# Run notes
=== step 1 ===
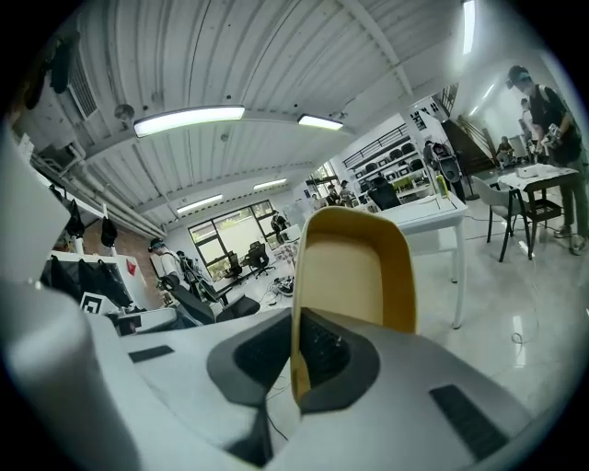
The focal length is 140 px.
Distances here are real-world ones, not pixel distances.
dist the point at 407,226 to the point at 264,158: 3.7 m
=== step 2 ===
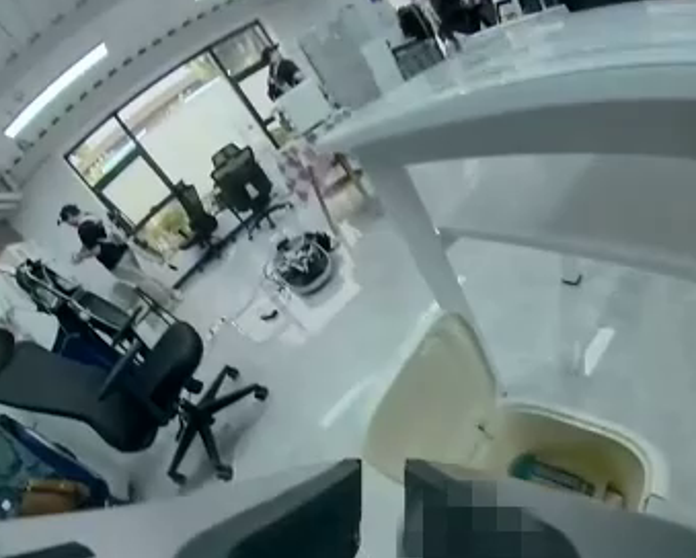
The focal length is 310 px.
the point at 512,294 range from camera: 1.0 m
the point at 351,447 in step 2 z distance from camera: 1.0 m
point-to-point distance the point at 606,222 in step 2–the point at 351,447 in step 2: 1.0 m
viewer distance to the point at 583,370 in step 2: 0.7 m
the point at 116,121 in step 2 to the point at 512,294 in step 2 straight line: 5.3 m
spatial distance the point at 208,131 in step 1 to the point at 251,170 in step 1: 2.0 m
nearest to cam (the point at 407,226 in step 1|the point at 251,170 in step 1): the point at 407,226 in step 1
